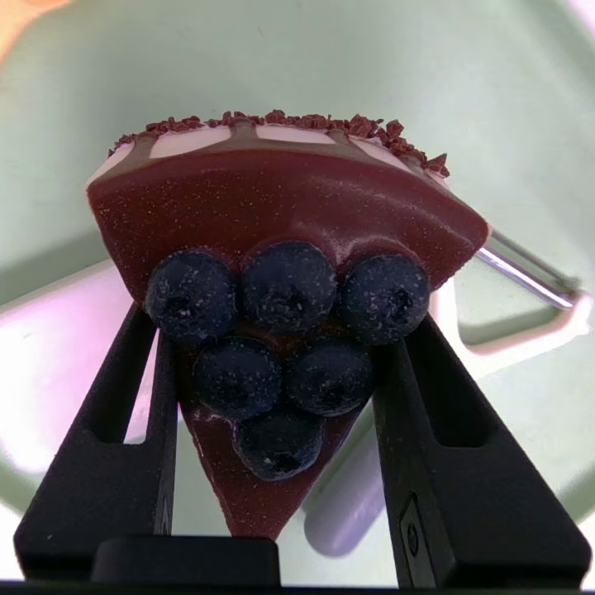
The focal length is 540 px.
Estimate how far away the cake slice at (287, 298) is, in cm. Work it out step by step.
Real size ~ 5.2 cm
Edge pixels: (180, 345), (478, 215)
Apparent size = sqrt((478 - 180)**2 + (345 - 215)**2) = 325 px
Depth = focal length * real size / apparent size = 540 * 5.2 / 325 = 8.6 cm
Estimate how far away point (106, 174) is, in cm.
8.4
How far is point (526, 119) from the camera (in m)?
0.18
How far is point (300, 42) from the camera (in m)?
0.18
